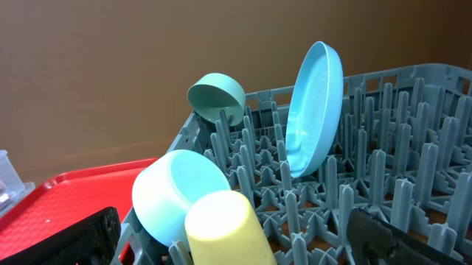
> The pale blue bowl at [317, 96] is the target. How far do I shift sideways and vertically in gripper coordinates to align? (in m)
0.120 m right; 0.027 m down
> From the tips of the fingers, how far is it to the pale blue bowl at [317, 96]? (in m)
0.295 m
